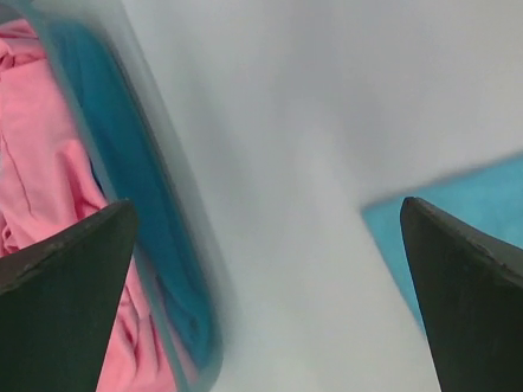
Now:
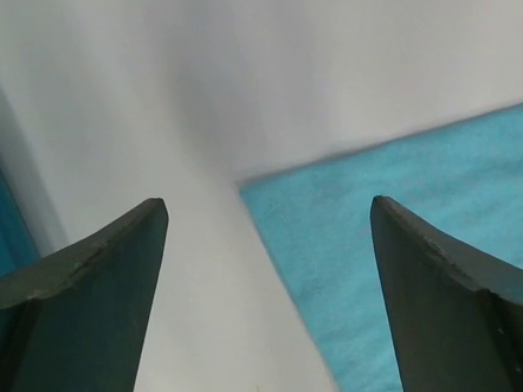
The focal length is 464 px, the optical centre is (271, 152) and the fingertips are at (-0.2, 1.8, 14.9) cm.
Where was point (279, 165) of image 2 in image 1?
[399, 188]
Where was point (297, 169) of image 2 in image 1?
[411, 191]
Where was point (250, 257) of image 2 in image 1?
[373, 275]
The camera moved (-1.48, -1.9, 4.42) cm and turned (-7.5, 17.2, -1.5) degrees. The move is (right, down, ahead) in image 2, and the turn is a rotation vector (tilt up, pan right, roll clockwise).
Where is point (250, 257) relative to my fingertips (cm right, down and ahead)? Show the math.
Match in image 1: (373, 275)
Lens distortion: small
Without the rotation = (373, 275) rotated by (7.5, -17.2, 1.5) degrees = (229, 210)
Disparity in y = 210 − 257 = -47 px
Pixels from centre = 210 − 152 = 58 px
Depth = (focal length × move down − pixels from centre × move ahead) ÷ disparity = (464 × (-1.9) − 58 × 4.42) ÷ (-47) = (-881.6 − 256.36) ÷ (-47) = -1137.96 ÷ (-47) = 24.2 cm
Right of the camera = (x − centre x) × depth ÷ focal length = (250 − 271) × 24.2 ÷ 464 = -1.1 cm
Down from the camera = (y − centre y) × depth ÷ focal length = (257 − 152) × 24.2 ÷ 464 = 5.5 cm
From the fingertips = (right, down, depth) − fingertips = (-1.1, 5.5, 24.2) − (-0.2, 1.8, 14.9) = (-0.9, 3.7, 9.3) cm
Would the fingertips close on that exact spot? no
